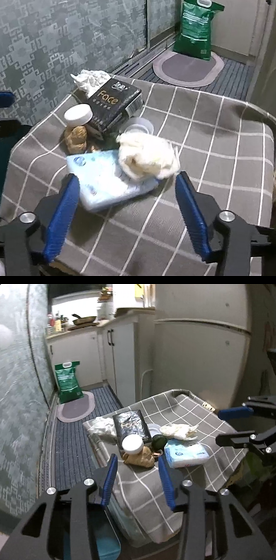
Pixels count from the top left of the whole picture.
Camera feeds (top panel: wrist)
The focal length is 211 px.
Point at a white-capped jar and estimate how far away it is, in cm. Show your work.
Position in the image: (78, 114)
Opposite edges: (66, 120), (91, 110)
Apparent size = sqrt((91 - 66)^2 + (120 - 110)^2) = 27 px
Real size: about 2.9 cm
Distance = focal length * real size / apparent size = 211 * 2.9 / 27 = 22.7 cm
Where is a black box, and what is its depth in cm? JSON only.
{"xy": [114, 104], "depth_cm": 23.8}
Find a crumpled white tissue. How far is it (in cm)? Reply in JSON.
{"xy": [148, 156], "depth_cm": 17.5}
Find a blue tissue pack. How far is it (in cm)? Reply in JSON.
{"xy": [107, 181], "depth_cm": 17.1}
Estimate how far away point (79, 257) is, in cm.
15.9
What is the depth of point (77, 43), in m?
0.719
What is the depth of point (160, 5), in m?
1.171
